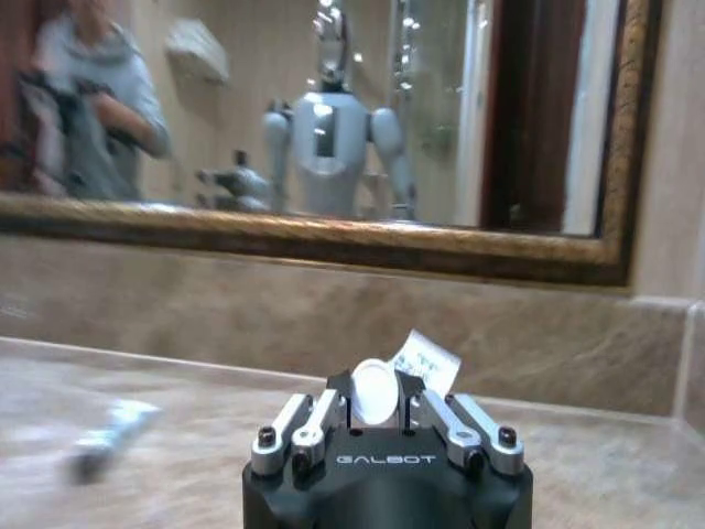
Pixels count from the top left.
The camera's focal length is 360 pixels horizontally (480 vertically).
The point at (637,284) lies at roughly forty-eight centimetres from the camera.
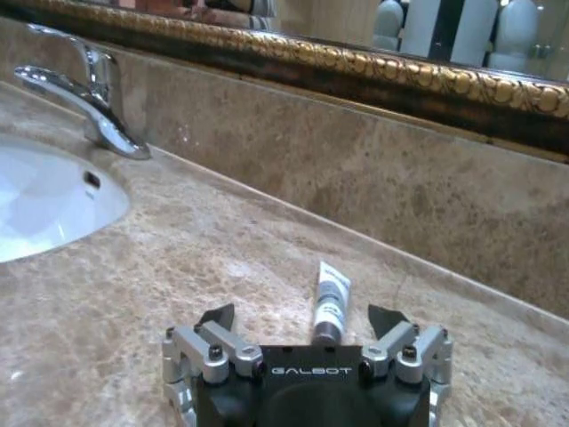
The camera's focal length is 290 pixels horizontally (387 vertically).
The point at (116,341) lies at roughly eighteen centimetres from the camera.
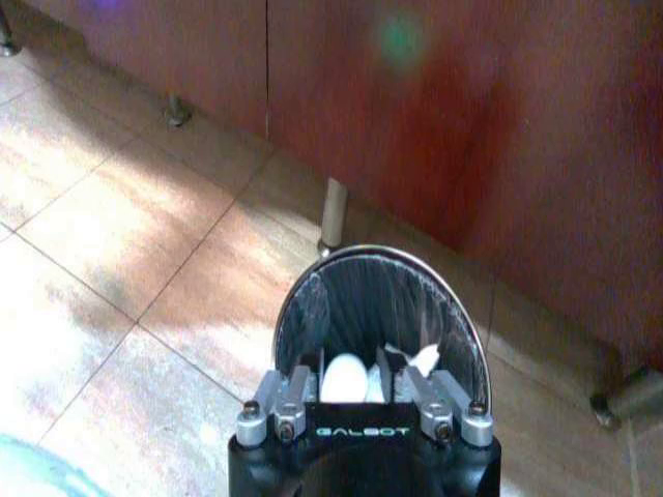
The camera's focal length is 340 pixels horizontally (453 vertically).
The point at (556,84) lies at roughly thirty-six centimetres from the camera.
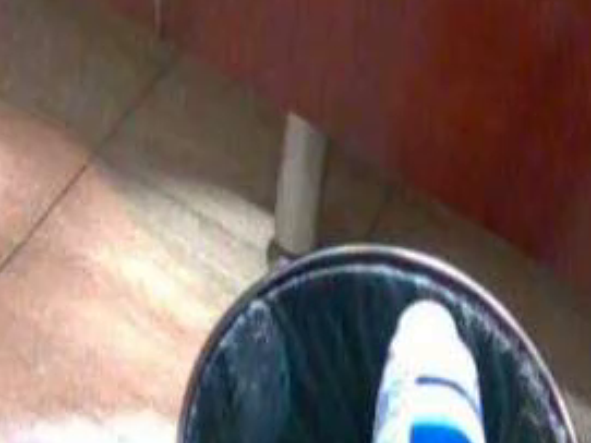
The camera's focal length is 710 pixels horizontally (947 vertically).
The round black trash bin located at (219,393) lies at roughly forty-two centimetres from the camera.
